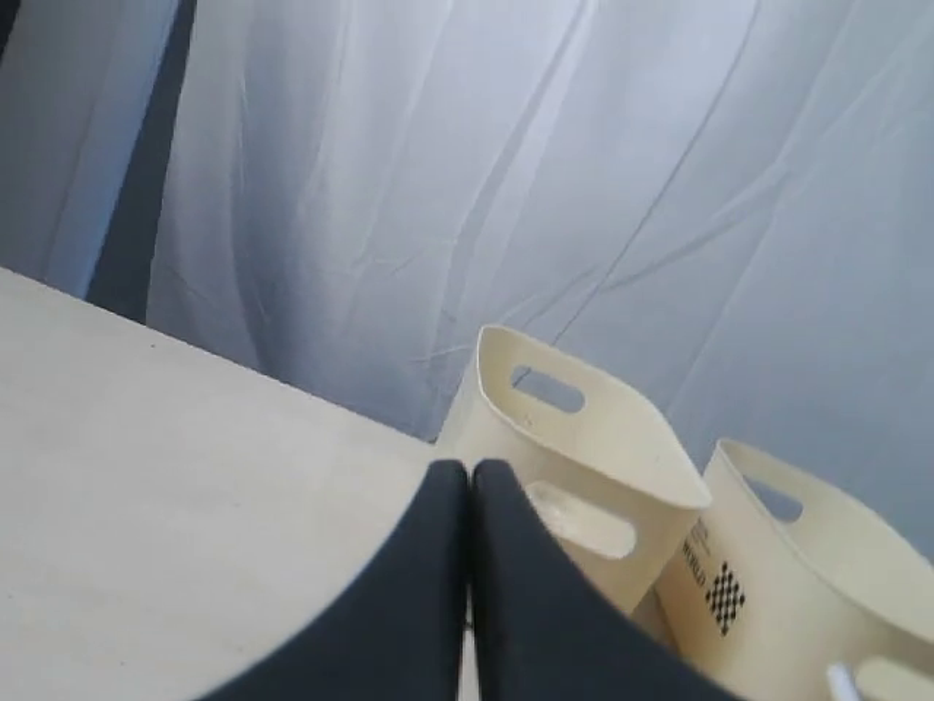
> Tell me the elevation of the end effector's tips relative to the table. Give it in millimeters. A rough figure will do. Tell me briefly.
The drop is 244 millimeters.
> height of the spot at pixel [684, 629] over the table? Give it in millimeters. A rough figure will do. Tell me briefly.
It's 20 millimeters up.
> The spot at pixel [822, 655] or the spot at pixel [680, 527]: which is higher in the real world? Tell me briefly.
The spot at pixel [680, 527] is higher.
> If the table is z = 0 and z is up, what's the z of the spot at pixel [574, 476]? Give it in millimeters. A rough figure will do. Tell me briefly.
It's 135 millimeters up.
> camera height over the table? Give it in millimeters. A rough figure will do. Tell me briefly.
The camera is at 300 millimeters.
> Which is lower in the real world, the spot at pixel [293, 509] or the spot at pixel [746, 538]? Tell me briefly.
It's the spot at pixel [293, 509].
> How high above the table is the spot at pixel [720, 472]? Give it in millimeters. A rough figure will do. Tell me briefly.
Its height is 131 millimeters.
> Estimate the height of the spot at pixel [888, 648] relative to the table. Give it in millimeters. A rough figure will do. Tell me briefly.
Its height is 127 millimeters.
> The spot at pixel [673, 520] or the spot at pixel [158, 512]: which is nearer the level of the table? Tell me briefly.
The spot at pixel [158, 512] is lower.
